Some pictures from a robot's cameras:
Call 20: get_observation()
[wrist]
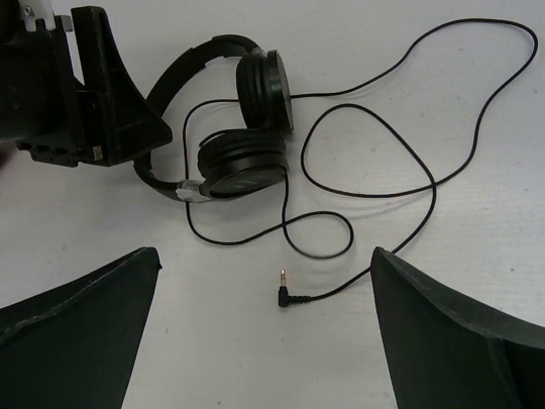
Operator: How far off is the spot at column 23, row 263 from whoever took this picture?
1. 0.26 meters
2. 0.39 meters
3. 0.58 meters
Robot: 2. 0.39 meters
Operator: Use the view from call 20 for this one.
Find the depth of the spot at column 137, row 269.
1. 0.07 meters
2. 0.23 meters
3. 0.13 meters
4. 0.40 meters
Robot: 3. 0.13 meters
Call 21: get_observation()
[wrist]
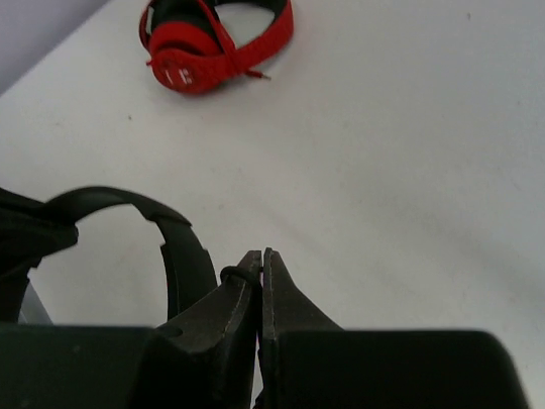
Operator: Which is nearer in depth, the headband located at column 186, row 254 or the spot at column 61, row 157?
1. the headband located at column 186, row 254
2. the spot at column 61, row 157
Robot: 1. the headband located at column 186, row 254
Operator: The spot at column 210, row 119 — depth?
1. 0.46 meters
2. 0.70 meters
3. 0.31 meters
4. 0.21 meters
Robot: 1. 0.46 meters
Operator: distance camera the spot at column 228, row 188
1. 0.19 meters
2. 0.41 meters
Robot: 2. 0.41 meters
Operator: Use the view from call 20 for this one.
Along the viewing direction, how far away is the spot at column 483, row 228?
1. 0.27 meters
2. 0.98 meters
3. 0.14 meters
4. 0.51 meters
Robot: 1. 0.27 meters
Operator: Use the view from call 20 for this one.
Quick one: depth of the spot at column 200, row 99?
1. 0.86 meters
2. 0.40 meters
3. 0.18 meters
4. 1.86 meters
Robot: 2. 0.40 meters
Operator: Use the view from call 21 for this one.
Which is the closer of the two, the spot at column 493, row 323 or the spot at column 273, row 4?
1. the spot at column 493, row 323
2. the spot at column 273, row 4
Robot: 1. the spot at column 493, row 323
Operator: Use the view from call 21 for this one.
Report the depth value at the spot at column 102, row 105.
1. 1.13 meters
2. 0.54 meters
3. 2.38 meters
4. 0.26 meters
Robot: 2. 0.54 meters
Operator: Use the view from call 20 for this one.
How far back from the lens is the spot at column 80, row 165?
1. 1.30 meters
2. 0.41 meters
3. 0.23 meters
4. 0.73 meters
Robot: 2. 0.41 meters
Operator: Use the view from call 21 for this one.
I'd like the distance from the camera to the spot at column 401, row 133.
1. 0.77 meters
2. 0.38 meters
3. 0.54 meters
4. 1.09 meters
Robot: 2. 0.38 meters
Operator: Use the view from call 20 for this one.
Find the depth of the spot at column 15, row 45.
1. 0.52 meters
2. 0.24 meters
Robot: 2. 0.24 meters
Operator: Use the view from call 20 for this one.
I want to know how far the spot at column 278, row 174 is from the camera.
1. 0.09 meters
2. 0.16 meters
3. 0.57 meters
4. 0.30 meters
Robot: 4. 0.30 meters
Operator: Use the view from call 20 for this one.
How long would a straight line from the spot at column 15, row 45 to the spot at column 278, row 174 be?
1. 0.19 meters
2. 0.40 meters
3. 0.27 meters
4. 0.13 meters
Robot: 1. 0.19 meters
